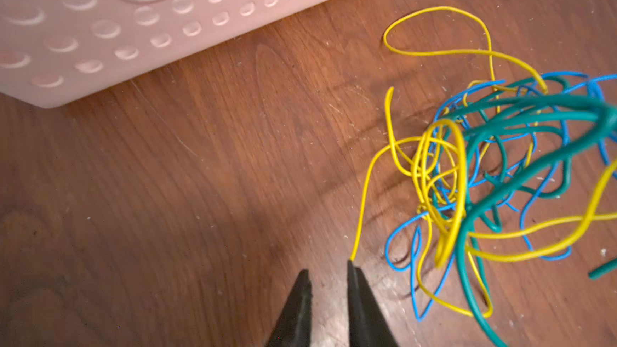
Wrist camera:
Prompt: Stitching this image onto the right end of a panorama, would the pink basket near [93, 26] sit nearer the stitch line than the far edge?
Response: yes

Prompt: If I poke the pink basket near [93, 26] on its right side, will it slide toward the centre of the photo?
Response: no

